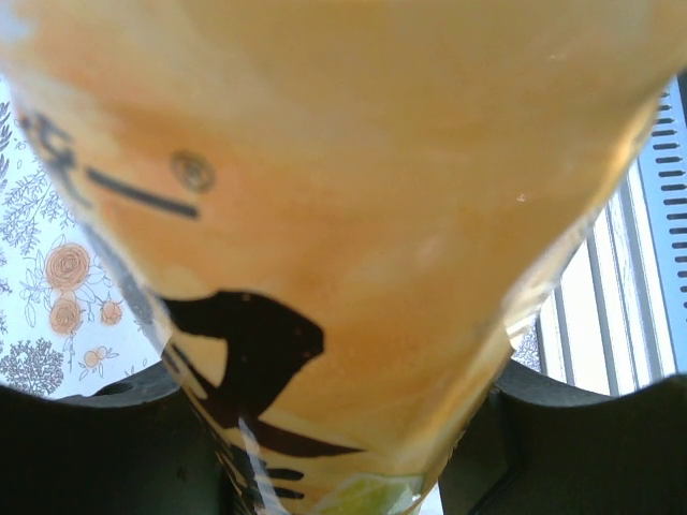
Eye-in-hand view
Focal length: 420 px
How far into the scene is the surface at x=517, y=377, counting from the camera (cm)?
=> about 8.0cm
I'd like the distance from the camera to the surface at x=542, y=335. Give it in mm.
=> about 309mm
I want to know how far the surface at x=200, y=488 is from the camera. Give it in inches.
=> about 3.1in
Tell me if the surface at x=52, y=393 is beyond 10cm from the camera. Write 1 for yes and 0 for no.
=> 1
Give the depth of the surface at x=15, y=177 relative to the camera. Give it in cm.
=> about 36.6cm
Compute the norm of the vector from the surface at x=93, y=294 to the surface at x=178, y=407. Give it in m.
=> about 0.325m
